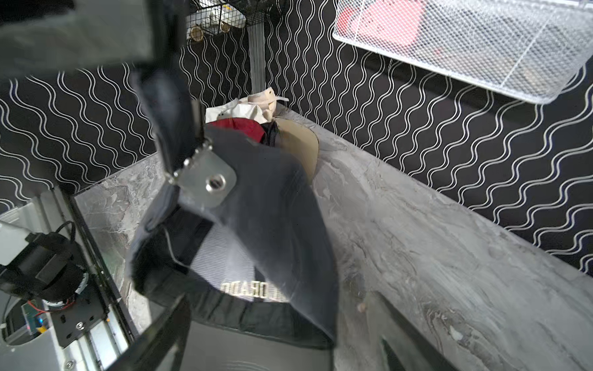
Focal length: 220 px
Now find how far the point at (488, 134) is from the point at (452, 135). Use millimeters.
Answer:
66 mm.
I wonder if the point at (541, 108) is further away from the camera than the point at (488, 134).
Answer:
No.
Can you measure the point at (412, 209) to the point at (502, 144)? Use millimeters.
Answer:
224 mm.
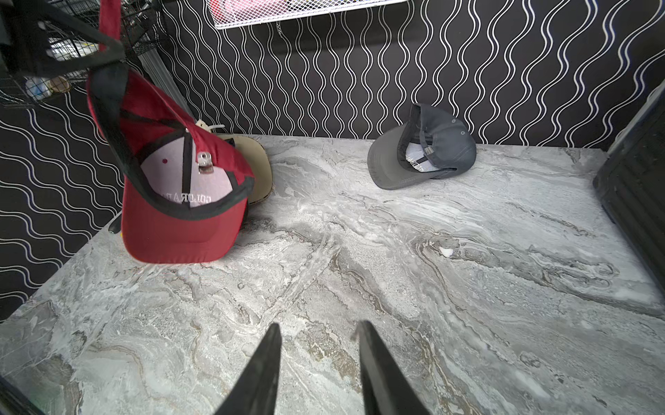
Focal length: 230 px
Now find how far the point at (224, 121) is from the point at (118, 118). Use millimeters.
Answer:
576 mm.
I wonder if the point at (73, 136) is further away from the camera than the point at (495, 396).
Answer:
Yes.
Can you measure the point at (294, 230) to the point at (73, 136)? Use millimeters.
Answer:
620 mm.
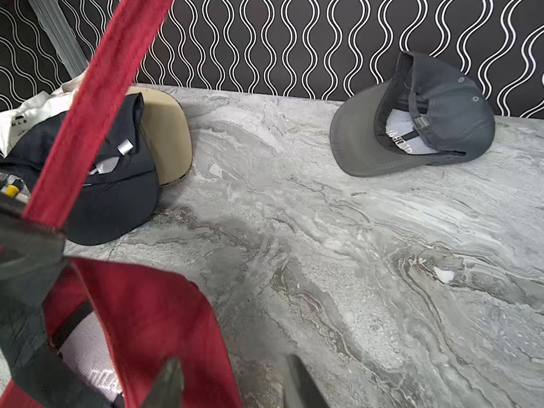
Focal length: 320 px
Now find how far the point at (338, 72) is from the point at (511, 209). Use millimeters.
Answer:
348 mm.
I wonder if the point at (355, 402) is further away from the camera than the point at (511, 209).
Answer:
No.
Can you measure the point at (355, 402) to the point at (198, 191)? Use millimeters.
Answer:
352 mm.
